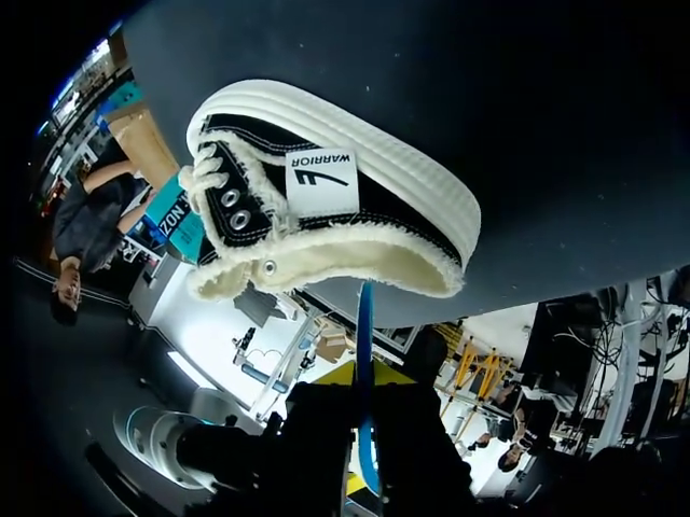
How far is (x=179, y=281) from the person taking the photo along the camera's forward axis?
2.970 meters

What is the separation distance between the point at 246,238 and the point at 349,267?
7.7cm

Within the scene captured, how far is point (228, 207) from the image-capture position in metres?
0.108

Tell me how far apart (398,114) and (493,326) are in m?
2.438

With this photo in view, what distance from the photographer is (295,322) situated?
3.208m

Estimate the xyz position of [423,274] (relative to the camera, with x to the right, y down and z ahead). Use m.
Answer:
(0.041, 0.000, 0.141)

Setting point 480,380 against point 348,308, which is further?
point 480,380

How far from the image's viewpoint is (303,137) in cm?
11.2

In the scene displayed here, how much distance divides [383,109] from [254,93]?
9.1 cm

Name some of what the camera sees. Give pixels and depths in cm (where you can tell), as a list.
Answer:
- insole [366, 335]
- shoe [325, 206]: 11.0 cm

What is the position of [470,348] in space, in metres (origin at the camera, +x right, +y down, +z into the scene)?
(1.573, 1.047, 2.827)

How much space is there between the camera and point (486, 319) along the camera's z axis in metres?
1.949

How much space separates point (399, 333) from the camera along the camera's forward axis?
4.887 ft

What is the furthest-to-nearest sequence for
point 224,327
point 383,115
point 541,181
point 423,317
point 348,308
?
point 224,327, point 348,308, point 423,317, point 383,115, point 541,181

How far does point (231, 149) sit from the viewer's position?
114 millimetres

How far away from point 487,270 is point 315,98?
0.179m

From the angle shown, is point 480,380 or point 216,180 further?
point 480,380

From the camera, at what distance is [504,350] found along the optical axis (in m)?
2.365
